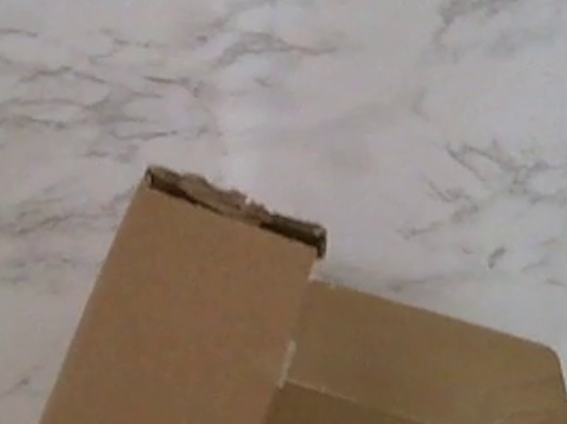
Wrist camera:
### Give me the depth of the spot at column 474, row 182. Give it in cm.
Close to 44cm.

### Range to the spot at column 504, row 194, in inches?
The camera is 17in from the spot at column 504, row 194.

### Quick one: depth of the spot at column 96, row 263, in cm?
The depth is 37cm.

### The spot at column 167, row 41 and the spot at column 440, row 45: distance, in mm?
They're about 149mm apart.

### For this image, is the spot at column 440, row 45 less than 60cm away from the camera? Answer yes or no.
yes

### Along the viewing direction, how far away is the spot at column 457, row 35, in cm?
The camera is 47cm from the spot at column 457, row 35.

